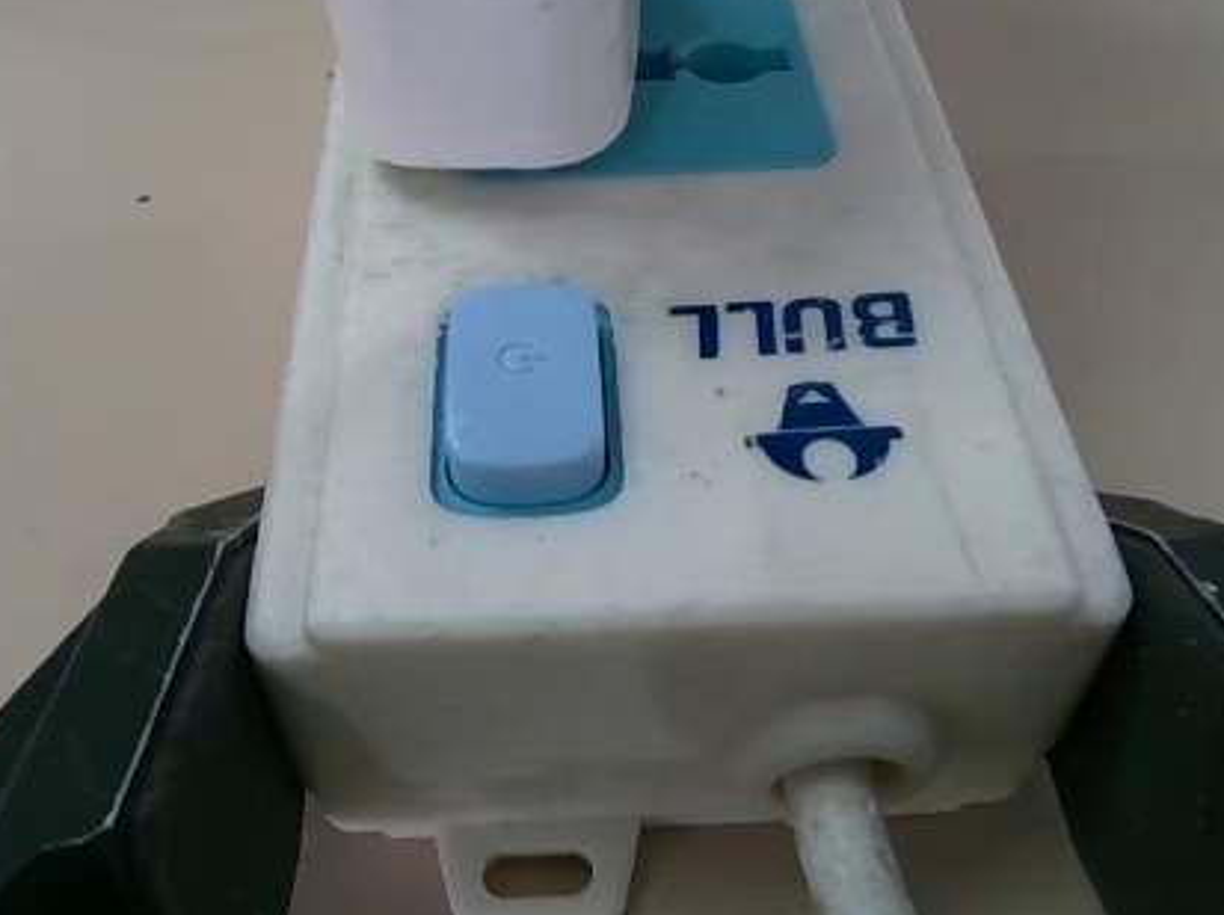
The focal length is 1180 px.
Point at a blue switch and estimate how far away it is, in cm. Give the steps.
Pixel: (526, 386)
Edges: (440, 396), (606, 396)
Apparent size = 606 - 440 = 166 px
Actual size ≈ 1.1 cm
Distance from the camera = focal length × actual size / apparent size = 1180 × 1.1 / 166 = 7.8 cm
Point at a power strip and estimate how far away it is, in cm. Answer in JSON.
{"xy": [683, 495], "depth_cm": 7.8}
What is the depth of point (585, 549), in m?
0.07
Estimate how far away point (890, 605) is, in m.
0.07
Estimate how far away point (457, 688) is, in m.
0.07
